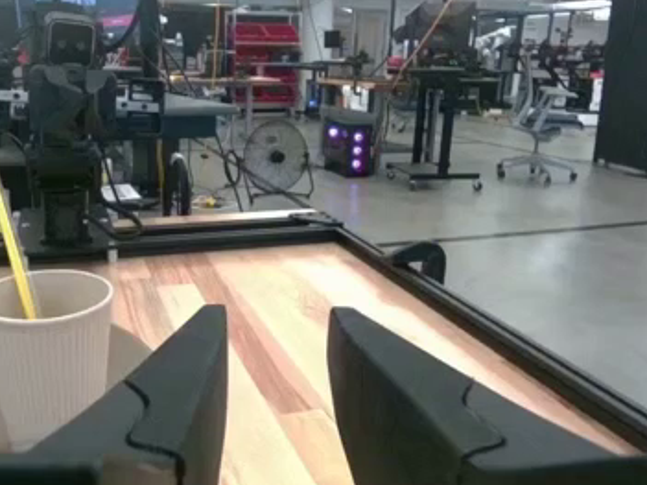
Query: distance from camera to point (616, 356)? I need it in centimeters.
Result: ~259 centimeters
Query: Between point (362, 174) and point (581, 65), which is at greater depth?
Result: point (581, 65)
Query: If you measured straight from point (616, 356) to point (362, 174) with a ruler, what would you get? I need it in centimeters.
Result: ~301 centimeters
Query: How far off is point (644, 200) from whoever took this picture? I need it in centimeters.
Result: ~516 centimeters
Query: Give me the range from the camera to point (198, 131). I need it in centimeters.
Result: ~122 centimeters
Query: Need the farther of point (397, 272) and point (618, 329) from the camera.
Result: point (618, 329)
